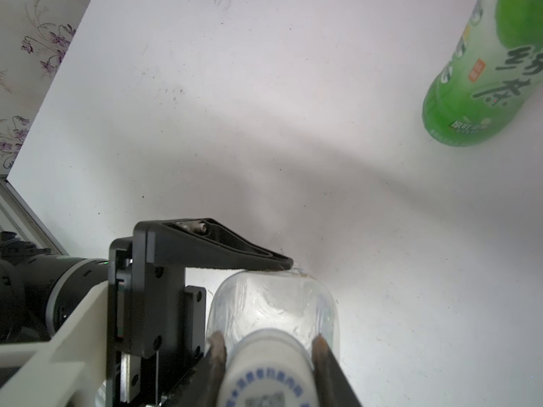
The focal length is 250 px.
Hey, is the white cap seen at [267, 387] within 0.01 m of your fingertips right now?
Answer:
no
